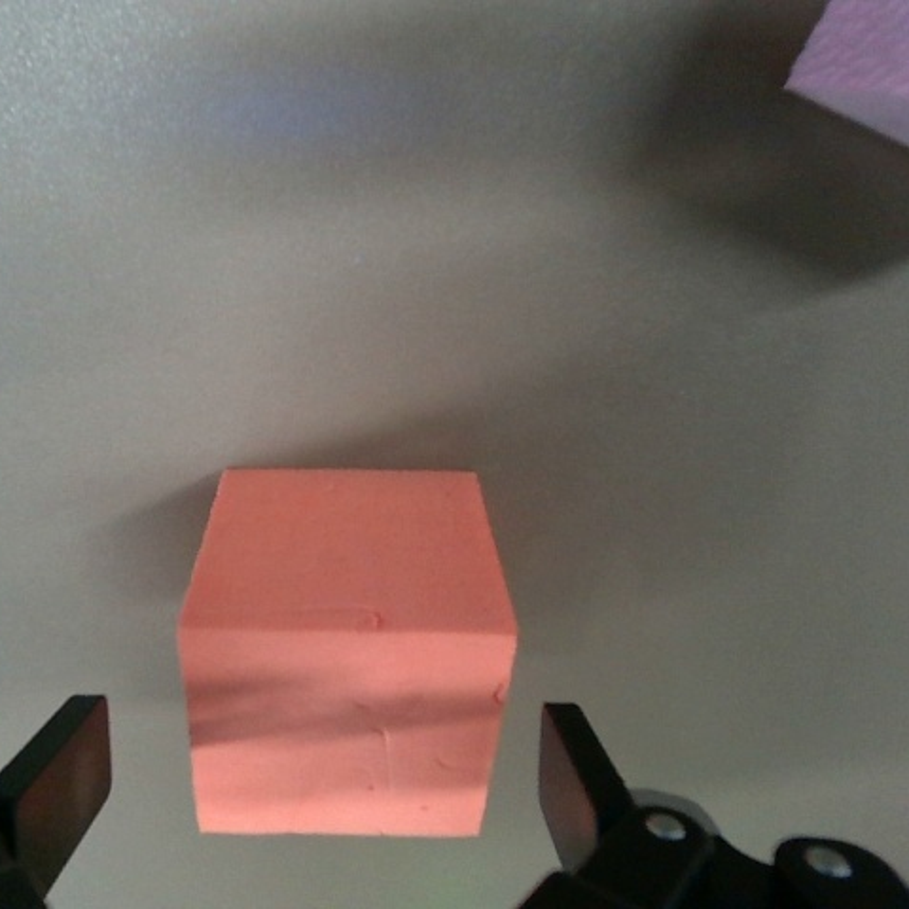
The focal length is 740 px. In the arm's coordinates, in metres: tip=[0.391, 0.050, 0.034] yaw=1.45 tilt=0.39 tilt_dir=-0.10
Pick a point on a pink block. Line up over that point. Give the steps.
Pink block: pixel (351, 629)
Where the gripper would land: (325, 740)
Offset right in the picture ≈ 0.007 m
Offset up in the picture ≈ 0.042 m
Picture right, in the arm's axes = (cos(yaw), sin(yaw)) = (cos(1.45), sin(1.45)) = (0.121, 0.993)
Picture up, in the arm's axes = (-sin(yaw), cos(yaw)) = (-0.993, 0.121)
Move = offset right · picture right + offset up · picture up = 0.007 · (0.121, 0.993) + 0.042 · (-0.993, 0.121) = (-0.041, 0.012) m
New position = tip + move = (0.391, 0.050) + (-0.041, 0.012) = (0.350, 0.062) m
Distance to move = √((-0.041)² + 0.012²) = 0.043 m
Lined up to begin with (within 0.02 m)? 0.043 ≥ 0.02, so no
